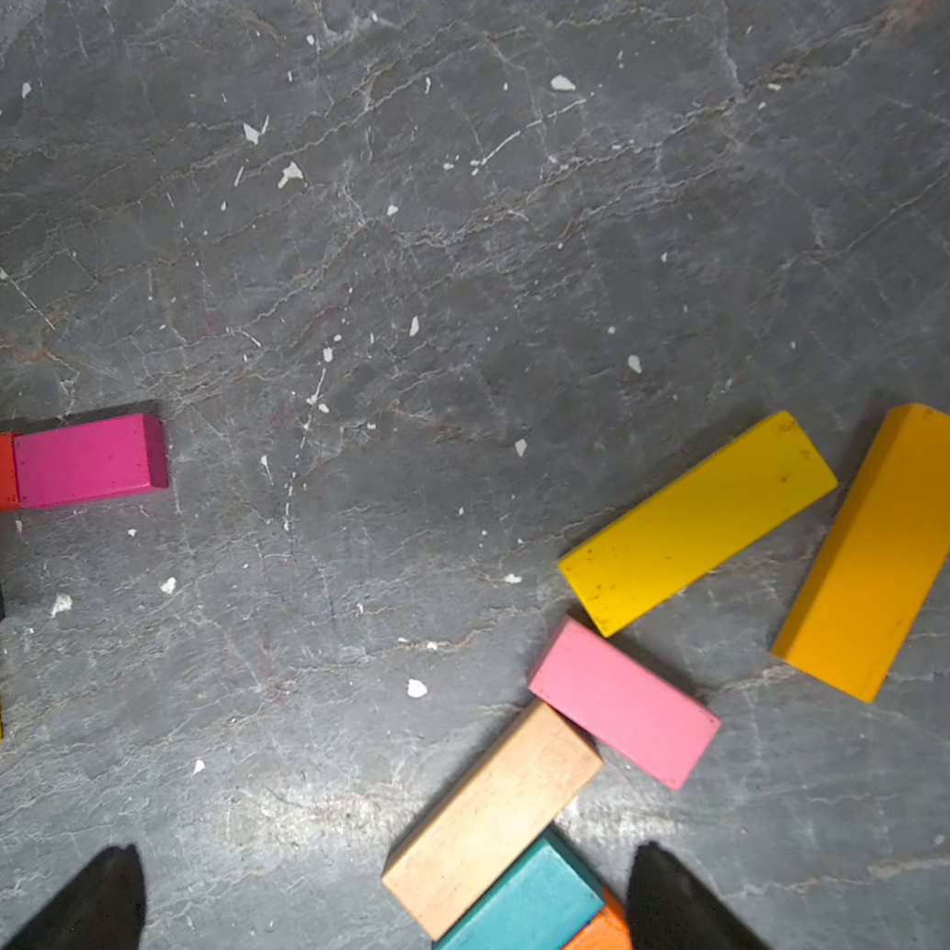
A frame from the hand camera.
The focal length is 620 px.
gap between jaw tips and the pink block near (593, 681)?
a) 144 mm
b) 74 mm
a) 144 mm
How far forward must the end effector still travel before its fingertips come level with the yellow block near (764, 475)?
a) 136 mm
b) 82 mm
a) 136 mm
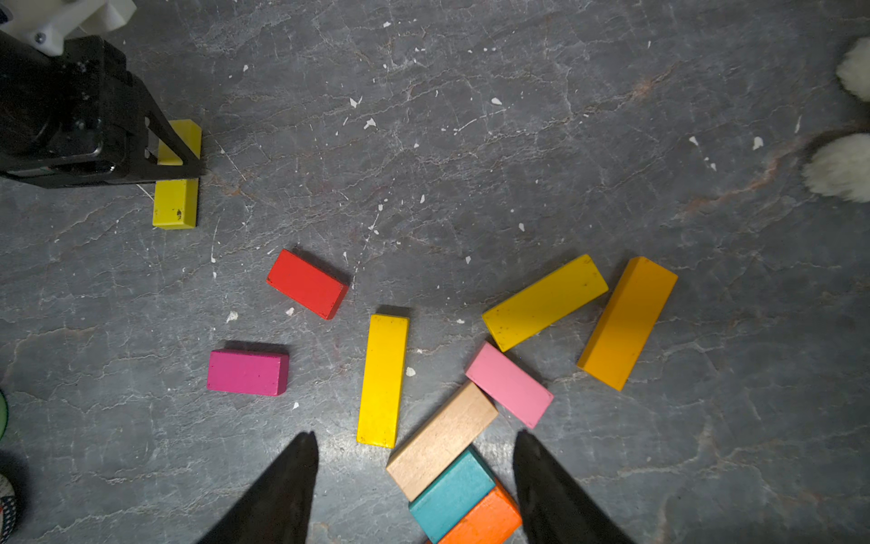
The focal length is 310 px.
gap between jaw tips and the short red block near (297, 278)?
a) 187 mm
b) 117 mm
a) 187 mm
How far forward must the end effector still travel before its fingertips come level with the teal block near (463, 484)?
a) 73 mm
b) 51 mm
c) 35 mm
a) 73 mm
